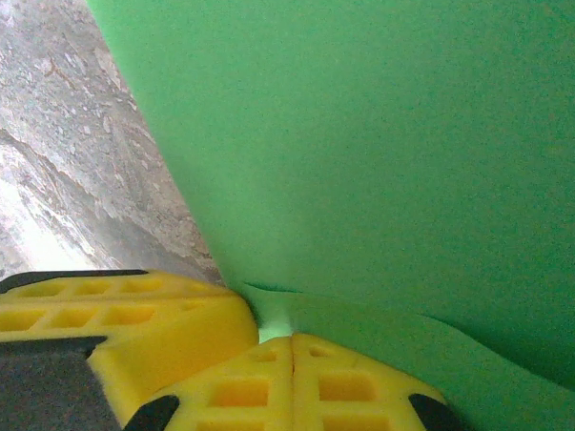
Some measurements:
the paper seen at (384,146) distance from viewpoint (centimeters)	5.1
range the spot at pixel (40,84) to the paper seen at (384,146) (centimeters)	12.9
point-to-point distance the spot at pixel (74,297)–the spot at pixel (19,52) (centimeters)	9.1
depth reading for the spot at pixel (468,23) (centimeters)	3.9
